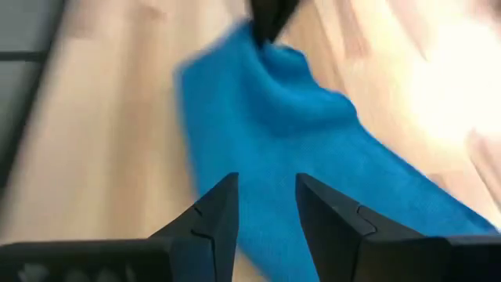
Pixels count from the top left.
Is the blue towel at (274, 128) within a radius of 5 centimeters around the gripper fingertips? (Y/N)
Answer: N
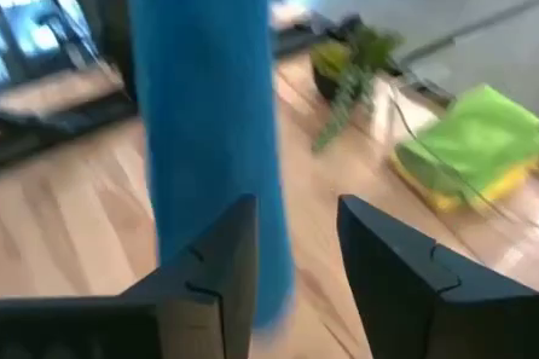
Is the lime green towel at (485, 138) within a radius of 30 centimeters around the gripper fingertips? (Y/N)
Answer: N
